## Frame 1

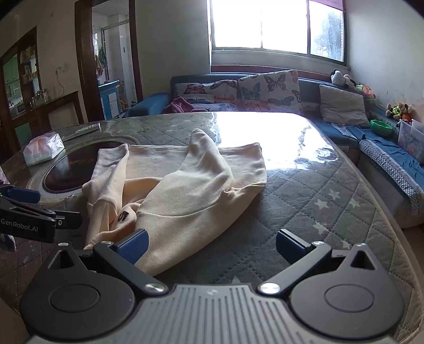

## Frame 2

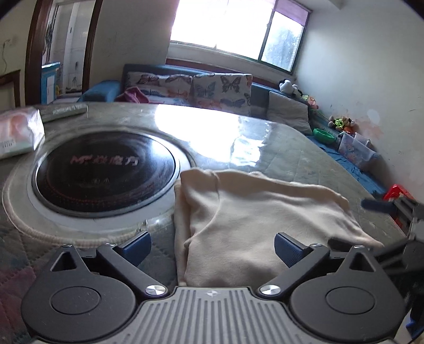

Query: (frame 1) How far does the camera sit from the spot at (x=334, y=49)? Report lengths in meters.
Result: 2.03
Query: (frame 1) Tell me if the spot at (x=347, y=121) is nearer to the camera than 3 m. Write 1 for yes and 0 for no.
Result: 1
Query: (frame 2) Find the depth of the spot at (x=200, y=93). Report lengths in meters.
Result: 1.71
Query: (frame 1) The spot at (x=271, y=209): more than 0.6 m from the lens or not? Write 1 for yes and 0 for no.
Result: 0
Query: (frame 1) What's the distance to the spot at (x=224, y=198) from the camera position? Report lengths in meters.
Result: 0.23
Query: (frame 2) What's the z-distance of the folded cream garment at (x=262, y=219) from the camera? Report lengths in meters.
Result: 0.21
